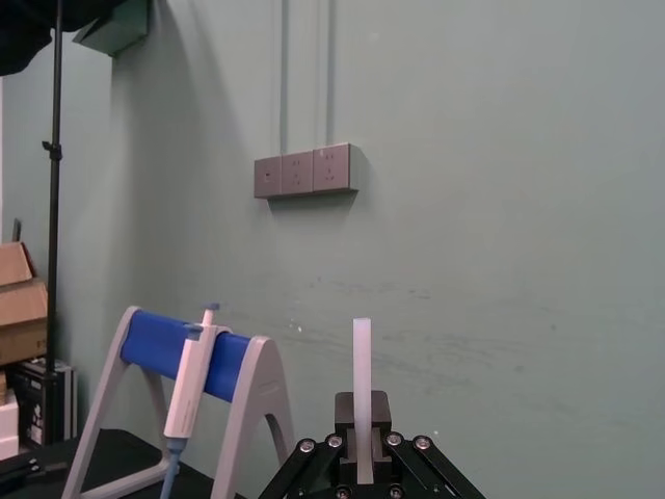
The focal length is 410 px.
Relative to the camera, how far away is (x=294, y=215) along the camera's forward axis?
0.898m

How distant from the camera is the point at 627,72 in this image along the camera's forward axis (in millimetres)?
548

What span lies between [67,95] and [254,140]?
115.8 cm

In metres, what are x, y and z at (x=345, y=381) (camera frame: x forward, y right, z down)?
(0.816, 0.018, 0.249)

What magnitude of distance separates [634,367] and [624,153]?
28.8 cm

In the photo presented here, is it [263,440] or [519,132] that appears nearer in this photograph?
[519,132]

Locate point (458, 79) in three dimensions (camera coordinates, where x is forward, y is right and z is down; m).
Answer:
(0.684, 0.205, -0.297)

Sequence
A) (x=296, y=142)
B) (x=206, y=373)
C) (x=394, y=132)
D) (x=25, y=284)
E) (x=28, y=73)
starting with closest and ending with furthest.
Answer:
(x=206, y=373)
(x=394, y=132)
(x=296, y=142)
(x=25, y=284)
(x=28, y=73)

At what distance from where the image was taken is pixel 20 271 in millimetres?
1547

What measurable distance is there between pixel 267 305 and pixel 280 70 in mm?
537

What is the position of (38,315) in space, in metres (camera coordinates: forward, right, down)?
(1.539, -1.130, 0.225)

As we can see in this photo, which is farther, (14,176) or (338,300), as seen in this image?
(14,176)

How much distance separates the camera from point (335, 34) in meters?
0.836

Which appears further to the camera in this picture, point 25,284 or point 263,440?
point 25,284

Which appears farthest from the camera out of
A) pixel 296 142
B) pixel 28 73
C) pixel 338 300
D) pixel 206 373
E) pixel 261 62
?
pixel 28 73

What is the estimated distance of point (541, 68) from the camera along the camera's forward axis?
0.610 meters

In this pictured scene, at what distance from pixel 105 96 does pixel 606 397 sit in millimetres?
1659

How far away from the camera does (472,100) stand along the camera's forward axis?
671mm

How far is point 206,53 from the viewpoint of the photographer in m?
1.089

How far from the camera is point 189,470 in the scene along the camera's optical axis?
0.666 m

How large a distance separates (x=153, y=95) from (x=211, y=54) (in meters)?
0.288

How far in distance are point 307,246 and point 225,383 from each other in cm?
46.6

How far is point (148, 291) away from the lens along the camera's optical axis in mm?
1253
